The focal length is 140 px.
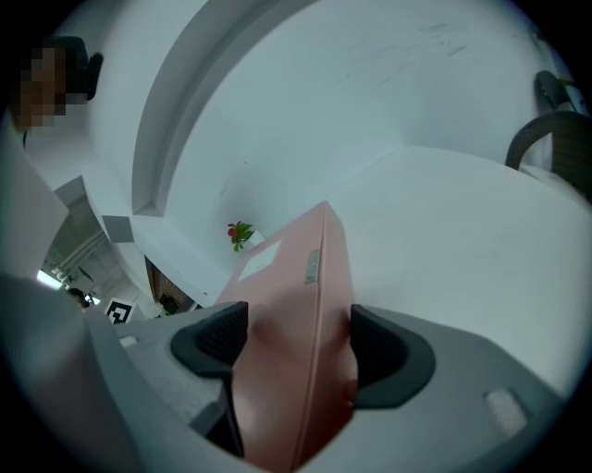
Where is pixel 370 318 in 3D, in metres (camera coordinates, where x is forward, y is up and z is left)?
(0.063, -0.044, -0.039)

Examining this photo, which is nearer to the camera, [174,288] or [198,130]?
[198,130]

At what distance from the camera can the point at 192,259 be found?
851mm

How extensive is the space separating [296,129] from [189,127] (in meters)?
0.49

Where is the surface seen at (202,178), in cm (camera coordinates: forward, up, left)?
(55.2, 26.8, 44.2)

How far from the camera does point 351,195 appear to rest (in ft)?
1.25

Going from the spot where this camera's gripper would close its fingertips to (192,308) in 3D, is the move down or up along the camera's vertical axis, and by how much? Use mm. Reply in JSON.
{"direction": "down", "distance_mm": 645}

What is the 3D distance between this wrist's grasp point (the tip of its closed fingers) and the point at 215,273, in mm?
1039

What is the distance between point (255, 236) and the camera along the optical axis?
0.54m

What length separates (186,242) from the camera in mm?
858

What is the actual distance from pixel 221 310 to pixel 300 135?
1.597 ft

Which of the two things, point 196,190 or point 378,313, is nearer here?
point 378,313

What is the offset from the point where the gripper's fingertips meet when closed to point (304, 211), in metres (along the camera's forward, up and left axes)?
(0.427, 0.149, -0.038)

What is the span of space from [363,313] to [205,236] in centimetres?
92.1

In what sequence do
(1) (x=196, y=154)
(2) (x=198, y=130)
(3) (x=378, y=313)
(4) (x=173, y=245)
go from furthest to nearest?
(4) (x=173, y=245) > (1) (x=196, y=154) > (2) (x=198, y=130) > (3) (x=378, y=313)

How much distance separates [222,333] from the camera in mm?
61

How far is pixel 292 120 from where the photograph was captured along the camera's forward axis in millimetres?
366

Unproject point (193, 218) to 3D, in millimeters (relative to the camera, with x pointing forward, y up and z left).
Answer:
(709, 103, 605)

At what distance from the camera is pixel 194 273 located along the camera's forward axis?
2.697 feet

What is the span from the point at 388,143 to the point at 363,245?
352mm

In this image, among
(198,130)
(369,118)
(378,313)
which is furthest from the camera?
(198,130)

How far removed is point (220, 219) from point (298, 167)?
1.551 ft

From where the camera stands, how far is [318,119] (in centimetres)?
35.0

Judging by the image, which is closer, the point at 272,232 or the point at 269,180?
the point at 269,180

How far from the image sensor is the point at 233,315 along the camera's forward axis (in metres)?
0.07

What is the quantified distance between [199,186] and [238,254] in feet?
1.40

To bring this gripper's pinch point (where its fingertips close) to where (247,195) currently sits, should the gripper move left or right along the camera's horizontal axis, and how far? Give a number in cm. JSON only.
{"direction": "left", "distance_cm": 19.8}
